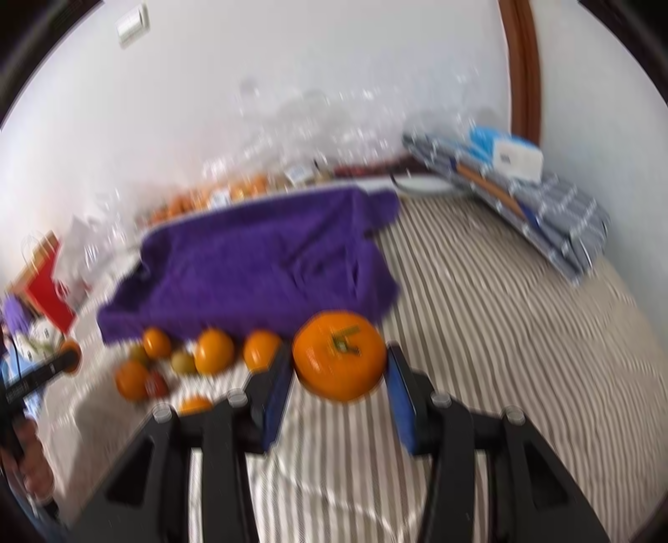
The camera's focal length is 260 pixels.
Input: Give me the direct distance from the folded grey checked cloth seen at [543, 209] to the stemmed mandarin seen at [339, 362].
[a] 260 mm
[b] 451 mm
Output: [a]
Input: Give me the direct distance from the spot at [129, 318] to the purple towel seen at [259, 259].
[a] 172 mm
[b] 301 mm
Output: [a]
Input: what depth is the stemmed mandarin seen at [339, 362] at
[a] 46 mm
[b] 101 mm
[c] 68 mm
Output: [b]
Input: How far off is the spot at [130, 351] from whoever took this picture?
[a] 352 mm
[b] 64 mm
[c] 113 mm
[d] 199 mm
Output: [d]
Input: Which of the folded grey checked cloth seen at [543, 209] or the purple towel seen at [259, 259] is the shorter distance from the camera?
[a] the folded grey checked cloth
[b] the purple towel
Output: [a]
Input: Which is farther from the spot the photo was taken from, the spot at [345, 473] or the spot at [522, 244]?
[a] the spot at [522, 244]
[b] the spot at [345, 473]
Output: [a]
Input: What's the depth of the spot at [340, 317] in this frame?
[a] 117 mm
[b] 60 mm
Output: [a]
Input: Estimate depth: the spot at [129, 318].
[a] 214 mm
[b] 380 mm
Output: [a]
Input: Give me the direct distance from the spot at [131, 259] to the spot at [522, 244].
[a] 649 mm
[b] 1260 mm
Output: [a]
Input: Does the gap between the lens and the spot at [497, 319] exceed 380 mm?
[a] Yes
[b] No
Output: [b]
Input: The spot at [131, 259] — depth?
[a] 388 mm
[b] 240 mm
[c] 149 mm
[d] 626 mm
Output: [a]
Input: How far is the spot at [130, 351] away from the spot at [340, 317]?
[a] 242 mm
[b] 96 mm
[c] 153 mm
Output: [a]
